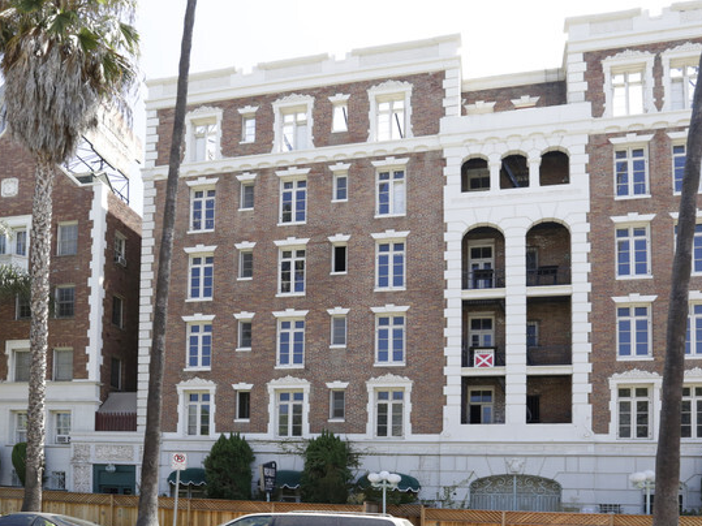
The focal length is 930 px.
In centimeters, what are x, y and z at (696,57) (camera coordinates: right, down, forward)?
(1186, -705, 3342)

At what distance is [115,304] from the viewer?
3965cm

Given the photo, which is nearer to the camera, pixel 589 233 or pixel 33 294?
pixel 33 294

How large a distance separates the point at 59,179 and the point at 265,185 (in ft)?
31.1

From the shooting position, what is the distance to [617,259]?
108ft

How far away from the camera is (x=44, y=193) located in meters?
26.7

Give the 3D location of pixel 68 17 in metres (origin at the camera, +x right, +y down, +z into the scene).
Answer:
(-7.93, -6.89, 25.95)

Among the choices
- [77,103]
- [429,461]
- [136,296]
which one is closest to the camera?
[77,103]

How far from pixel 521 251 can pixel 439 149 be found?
4.97 metres

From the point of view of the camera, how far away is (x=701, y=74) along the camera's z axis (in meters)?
19.4

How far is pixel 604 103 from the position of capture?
33.9 meters

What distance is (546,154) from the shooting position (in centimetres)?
3538

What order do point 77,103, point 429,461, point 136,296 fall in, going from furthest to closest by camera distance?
point 136,296 > point 429,461 > point 77,103

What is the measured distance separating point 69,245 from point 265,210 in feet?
29.2

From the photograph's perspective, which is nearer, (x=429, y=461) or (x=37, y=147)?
(x=37, y=147)

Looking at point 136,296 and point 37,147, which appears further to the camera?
point 136,296

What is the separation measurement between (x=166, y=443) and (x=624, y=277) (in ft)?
59.3

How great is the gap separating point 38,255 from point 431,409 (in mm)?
14794

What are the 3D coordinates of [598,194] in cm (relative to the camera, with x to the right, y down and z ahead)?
(860, -237, 3338)

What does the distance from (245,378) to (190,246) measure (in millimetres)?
5874

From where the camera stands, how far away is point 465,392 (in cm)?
3452

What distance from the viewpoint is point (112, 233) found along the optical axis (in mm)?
39659

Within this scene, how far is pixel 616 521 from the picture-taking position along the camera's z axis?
75.4 feet
